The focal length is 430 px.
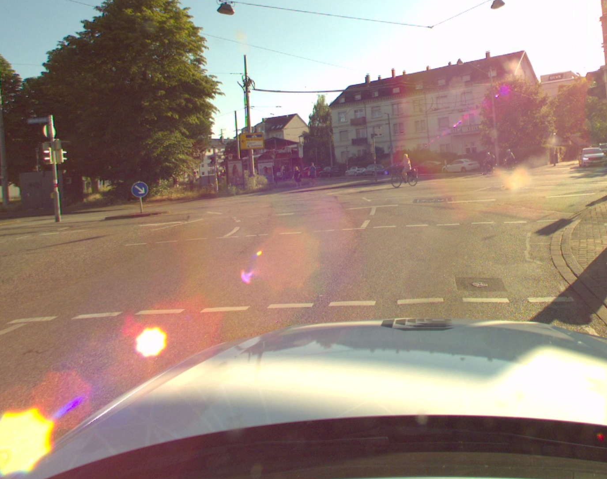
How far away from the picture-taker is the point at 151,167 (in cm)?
3429

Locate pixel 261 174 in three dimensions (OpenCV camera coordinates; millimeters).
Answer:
(-3500, -5884, 40493)

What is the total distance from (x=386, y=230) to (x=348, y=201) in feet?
22.1

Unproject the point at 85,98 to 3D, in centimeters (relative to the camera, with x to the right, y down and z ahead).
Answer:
(-1426, -965, 3226)

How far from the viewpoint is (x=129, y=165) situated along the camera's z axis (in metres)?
33.5

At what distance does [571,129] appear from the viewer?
66.1 metres

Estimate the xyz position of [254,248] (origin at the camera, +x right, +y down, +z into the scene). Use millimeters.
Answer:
(-817, 123, 8575)

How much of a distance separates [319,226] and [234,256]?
9.61 feet

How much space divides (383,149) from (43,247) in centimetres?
5345

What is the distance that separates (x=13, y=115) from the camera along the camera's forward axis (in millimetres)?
43284

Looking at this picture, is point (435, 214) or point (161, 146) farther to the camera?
point (161, 146)

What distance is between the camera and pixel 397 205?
12889mm

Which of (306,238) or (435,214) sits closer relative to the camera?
(306,238)

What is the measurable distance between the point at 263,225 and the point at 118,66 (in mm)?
28189

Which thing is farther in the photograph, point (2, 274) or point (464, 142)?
point (464, 142)

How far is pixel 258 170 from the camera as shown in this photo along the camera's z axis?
4032cm

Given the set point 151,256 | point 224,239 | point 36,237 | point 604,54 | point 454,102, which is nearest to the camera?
point 604,54

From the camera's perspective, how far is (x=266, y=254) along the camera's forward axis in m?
7.88

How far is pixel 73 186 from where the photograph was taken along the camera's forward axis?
36078mm

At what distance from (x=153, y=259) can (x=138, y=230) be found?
5309mm

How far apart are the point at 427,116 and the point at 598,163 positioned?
4231 cm

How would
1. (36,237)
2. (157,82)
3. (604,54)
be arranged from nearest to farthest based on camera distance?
(604,54), (36,237), (157,82)

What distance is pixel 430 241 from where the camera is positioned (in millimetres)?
7464
